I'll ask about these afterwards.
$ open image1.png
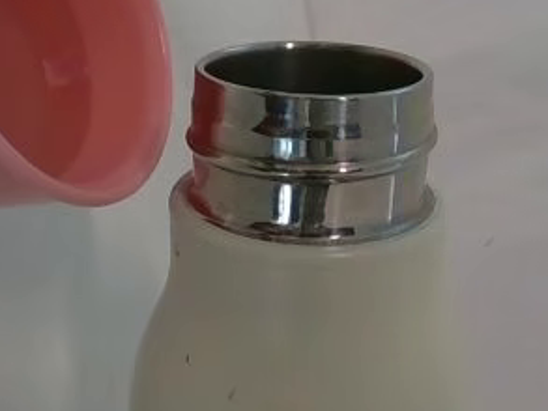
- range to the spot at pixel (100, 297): 0.26 m
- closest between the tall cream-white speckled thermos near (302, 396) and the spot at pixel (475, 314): the tall cream-white speckled thermos near (302, 396)
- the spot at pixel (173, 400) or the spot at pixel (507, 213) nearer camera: the spot at pixel (173, 400)
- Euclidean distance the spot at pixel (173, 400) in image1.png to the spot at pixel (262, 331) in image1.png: 0.02 m
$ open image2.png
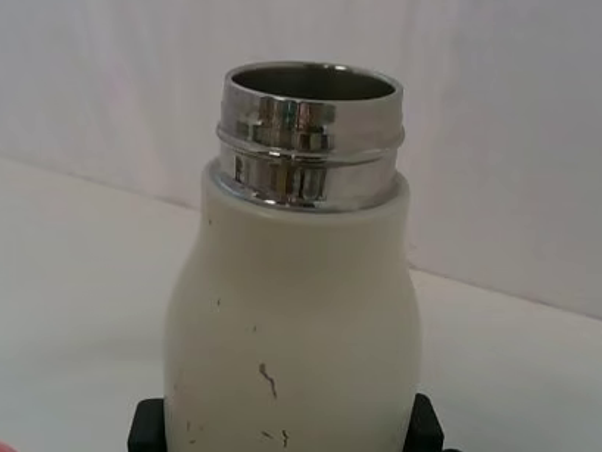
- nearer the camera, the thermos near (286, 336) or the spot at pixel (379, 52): the thermos near (286, 336)
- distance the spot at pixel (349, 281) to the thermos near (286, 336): 0.02 m
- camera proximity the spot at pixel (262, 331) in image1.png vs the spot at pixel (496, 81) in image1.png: the spot at pixel (262, 331) in image1.png
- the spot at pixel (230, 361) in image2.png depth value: 0.13 m
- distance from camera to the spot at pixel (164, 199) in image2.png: 0.59 m
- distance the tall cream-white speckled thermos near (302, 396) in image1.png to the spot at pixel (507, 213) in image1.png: 0.37 m
